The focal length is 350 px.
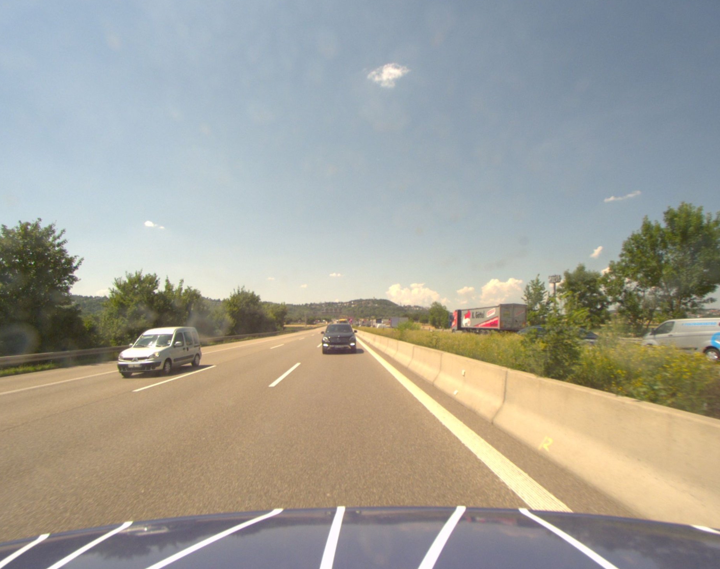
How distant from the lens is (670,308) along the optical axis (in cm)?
2810

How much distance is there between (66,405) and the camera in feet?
25.6

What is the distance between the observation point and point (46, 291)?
64.4 feet

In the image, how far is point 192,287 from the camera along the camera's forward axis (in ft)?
134

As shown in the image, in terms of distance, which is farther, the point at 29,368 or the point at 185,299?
the point at 185,299

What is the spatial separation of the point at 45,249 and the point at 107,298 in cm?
903

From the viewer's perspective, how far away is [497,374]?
5.85 metres

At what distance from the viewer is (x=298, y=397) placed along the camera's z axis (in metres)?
8.15

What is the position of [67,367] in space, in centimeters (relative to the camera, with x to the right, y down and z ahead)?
(-1442, 406, 1626)

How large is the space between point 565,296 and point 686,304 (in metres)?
11.4

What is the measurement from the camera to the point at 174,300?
32601 mm

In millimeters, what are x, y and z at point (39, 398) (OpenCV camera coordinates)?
(-8692, 3066, 8790)

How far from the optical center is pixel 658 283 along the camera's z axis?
1148 inches

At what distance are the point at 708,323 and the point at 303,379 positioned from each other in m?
17.4

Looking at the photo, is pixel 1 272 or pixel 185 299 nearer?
pixel 1 272

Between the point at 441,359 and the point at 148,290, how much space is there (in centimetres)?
3167

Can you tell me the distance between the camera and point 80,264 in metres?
20.8

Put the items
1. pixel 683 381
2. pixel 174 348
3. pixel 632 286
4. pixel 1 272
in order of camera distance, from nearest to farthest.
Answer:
pixel 683 381 < pixel 174 348 < pixel 1 272 < pixel 632 286

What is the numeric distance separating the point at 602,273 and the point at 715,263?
9.84 meters

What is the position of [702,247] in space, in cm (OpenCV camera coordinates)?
(2315, -232, 2601)

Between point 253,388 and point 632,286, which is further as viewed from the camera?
point 632,286

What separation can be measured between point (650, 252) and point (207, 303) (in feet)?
142

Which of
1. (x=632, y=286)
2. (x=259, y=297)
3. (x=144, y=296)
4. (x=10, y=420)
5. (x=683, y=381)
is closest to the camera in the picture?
(x=683, y=381)
